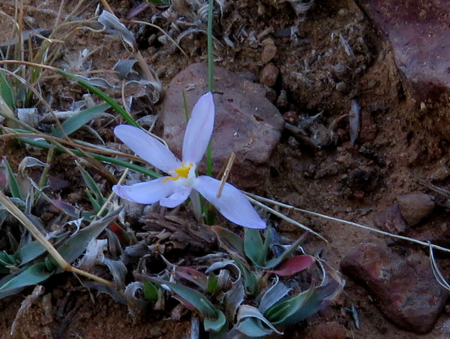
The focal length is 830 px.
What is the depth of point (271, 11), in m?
0.323
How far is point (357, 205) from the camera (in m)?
0.286
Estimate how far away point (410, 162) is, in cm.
28.7
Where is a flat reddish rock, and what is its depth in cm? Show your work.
Position in the image: (230, 124)
Opposite edges: (172, 79), (270, 155)
Apparent size = √((270 - 172)² + (155 - 79)²) = 124 px
Physical size ≈ 4.3 cm
Distance from the camera = focal length · physical size / apparent size = 830 · 4.3 / 124 = 28.8 cm
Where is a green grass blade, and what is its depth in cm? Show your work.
Position in the image: (96, 155)
Opposite edges: (17, 138), (162, 176)
Apparent size = √((162 - 17)² + (176 - 138)²) = 150 px
Physical size ≈ 4.6 cm
Distance from the camera = focal length · physical size / apparent size = 830 · 4.6 / 150 = 25.5 cm
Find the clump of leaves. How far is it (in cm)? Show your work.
Position in the image: (249, 285)
Opposite edges: (143, 289), (343, 282)
Apparent size = √((343 - 143)² + (289 - 282)²) = 200 px
Physical size ≈ 5.8 cm
Distance from the camera = focal length · physical size / apparent size = 830 · 5.8 / 200 = 24.1 cm
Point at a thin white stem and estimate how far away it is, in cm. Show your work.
Position in the image: (285, 218)
Opposite edges: (247, 196), (327, 240)
Apparent size = √((327 - 247)² + (240 - 196)²) = 91 px
Physical size ≈ 2.8 cm
Distance from the camera = focal length · physical size / apparent size = 830 · 2.8 / 91 = 25.5 cm
